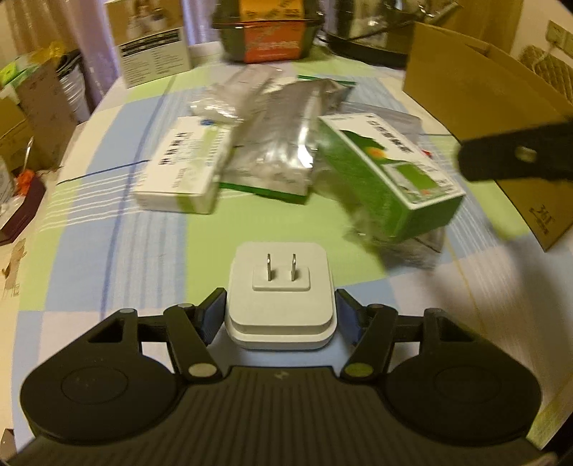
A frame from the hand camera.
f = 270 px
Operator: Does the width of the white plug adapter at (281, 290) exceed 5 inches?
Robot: no
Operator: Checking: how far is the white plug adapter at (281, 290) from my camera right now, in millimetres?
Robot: approx. 136 millimetres
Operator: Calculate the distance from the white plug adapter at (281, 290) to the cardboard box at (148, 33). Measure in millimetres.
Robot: approx. 460 millimetres
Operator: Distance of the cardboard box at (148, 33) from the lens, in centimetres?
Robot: approx. 31.5 centimetres
